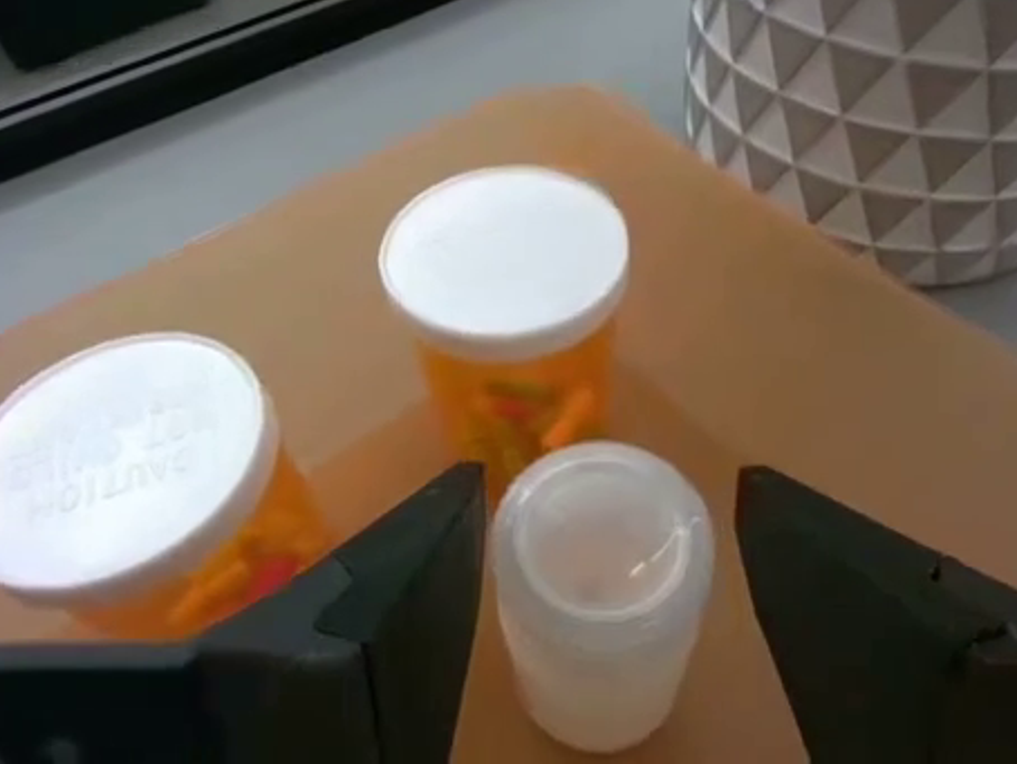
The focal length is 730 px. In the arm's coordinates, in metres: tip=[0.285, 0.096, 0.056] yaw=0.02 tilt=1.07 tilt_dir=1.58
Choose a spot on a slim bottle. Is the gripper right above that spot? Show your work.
Slim bottle: pixel (596, 628)
Where the gripper would land: (615, 493)
Offset right in the image ≈ -0.003 m
Offset up in the image ≈ -0.020 m
Image right, in the arm's axes = (cos(yaw), sin(yaw)) = (cos(0.02), sin(0.02)) = (1.000, 0.020)
Image up, in the arm's axes = (-sin(yaw), cos(yaw)) = (-0.020, 1.000)
Move = offset right × image right + offset up × image up = -0.003 × (1.000, 0.020) + (-0.020) × (-0.020, 1.000) = (-0.003, -0.020) m
Target = tip + move = (0.285, 0.096) + (-0.003, -0.020) = (0.282, 0.076) m
Length of the move = √((-0.003)² + (-0.020)²) = 0.02022 m
Lined up (within 0.02 m)? 0.02022 ≥ 0.02, so no
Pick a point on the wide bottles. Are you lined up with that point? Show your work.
Wide bottles: pixel (110, 462)
Where the gripper would land: (615, 493)
Offset right in the image ≈ -0.074 m
Offset up in the image ≈ 0.000 m
Image right, in the arm's axes = (cos(yaw), sin(yaw)) = (cos(0.02), sin(0.02)) = (1.000, 0.020)
Image up, in the arm's axes = (-sin(yaw), cos(yaw)) = (-0.020, 1.000)
Move = offset right × image right + offset up × image up = -0.074 × (1.000, 0.020) + 0.000 × (-0.020, 1.000) = (-0.074, -0.001) m
Target = tip + move = (0.285, 0.096) + (-0.074, -0.001) = (0.211, 0.095) m
Length of the move = √((-0.074)² + (-0.001)²) = 0.074 m
Lined up (within 0.02 m)? 0.074 ≥ 0.02, so no
